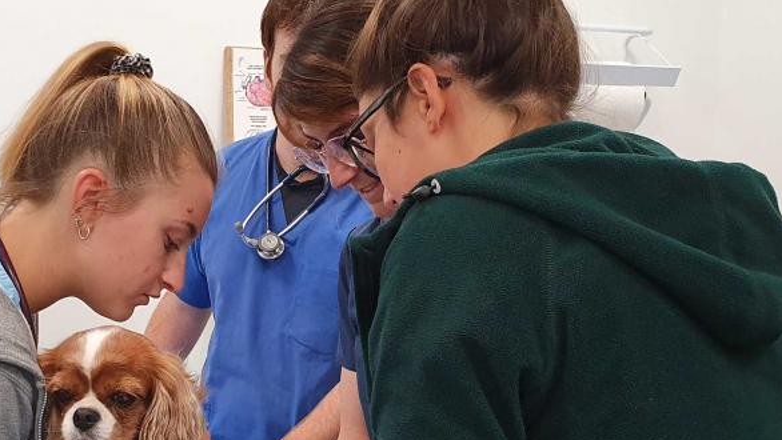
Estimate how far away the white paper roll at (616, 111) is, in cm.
298.6
